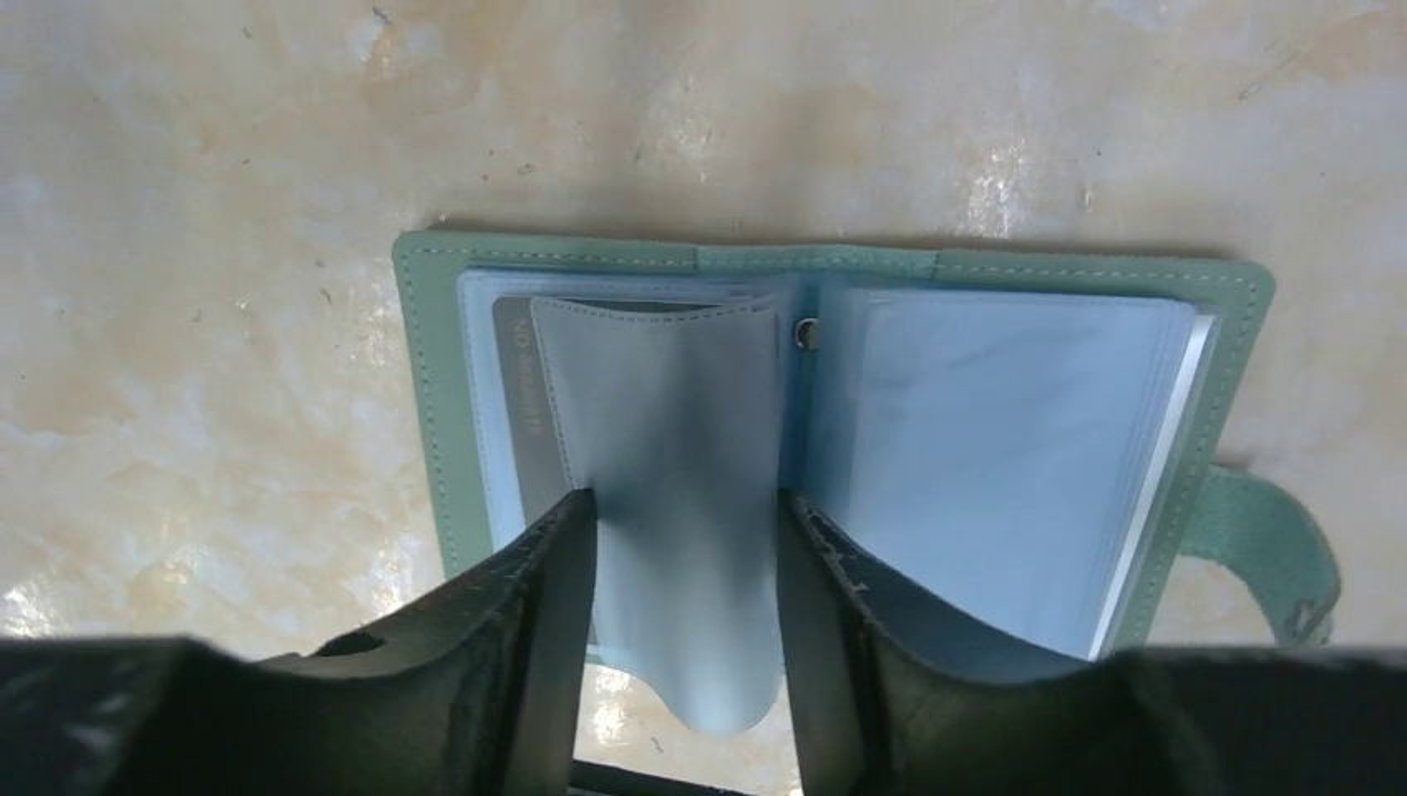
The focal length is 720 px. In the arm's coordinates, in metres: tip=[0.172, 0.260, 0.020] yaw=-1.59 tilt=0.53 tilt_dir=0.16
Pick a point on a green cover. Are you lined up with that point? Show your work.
Green cover: at (1223, 518)
Spot straight below the gripper: (685, 501)
Gap right in the picture ≈ 0.112 m
Gap up in the picture ≈ -0.002 m
Picture right, in the arm's axes = (cos(yaw), sin(yaw)) = (cos(-1.59), sin(-1.59)) = (-0.019, -1.000)
Picture up, in the arm's axes = (-sin(yaw), cos(yaw)) = (1.000, -0.019)
Move = gap right × picture right + gap up × picture up = 0.112 × (-0.019, -1.000) + (-0.002) × (1.000, -0.019) = (-0.004, -0.112) m
New position = tip + move = (0.172, 0.260) + (-0.004, -0.112) = (0.168, 0.148) m
Length of the move = √((-0.004)² + (-0.112)²) = 0.112 m
Lined up (within 0.02 m)? 0.112 ≥ 0.02, so no
